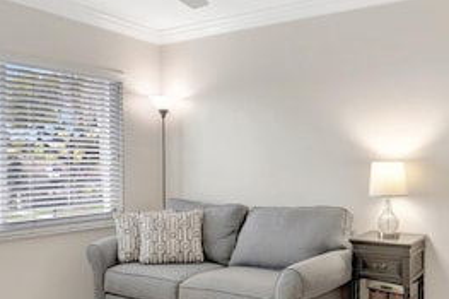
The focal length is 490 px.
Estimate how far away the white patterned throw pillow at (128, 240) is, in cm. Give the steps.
Endpoints: (126, 212), (127, 263)
Physical span ~ 39.9 cm
Apparent span = sqrt((127 - 126)**2 + (263 - 212)**2) = 51 px
Depth = focal length * physical span / apparent span = 490 * 39.9 / 51 = 383.4 cm
